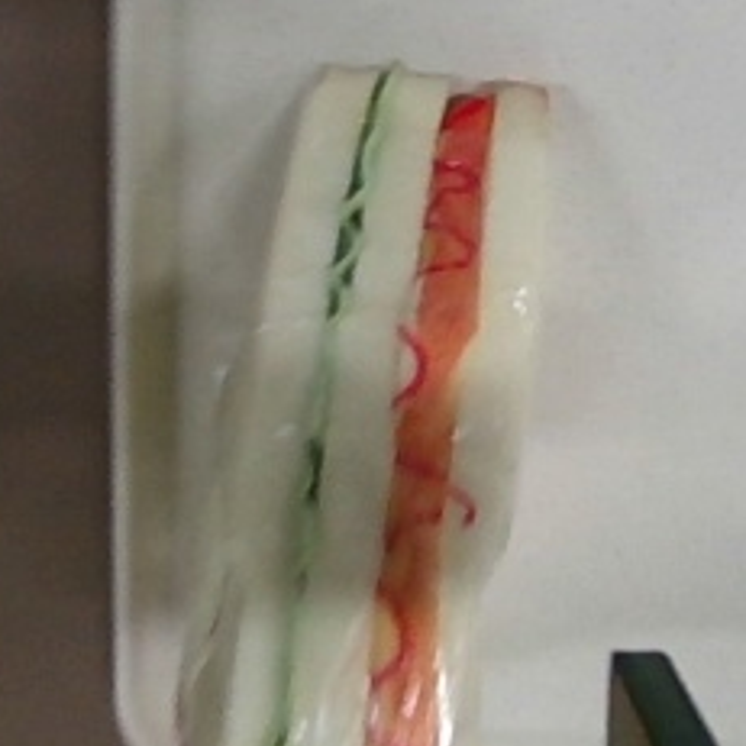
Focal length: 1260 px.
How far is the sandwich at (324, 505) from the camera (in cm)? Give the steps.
Real size ≈ 5.2 cm
Edges: (211, 493), (509, 525)
Size in pixels = √((509 - 211)² + (525 - 493)²) = 300 px
Distance = focal length × real size / size in pixels = 1260 × 5.2 / 300 = 21.8 cm
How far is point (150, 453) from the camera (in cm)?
28.7
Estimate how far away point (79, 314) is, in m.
0.278
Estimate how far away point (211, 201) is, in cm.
26.7
